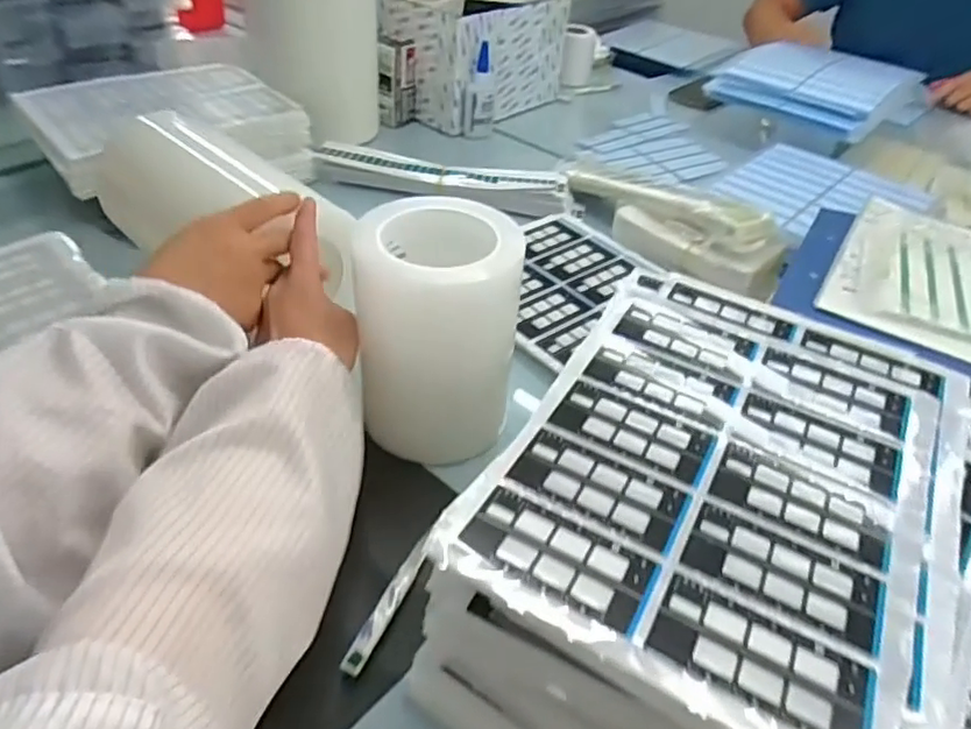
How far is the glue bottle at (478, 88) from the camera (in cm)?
97.1
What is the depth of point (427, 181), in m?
0.83
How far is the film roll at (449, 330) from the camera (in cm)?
49.5
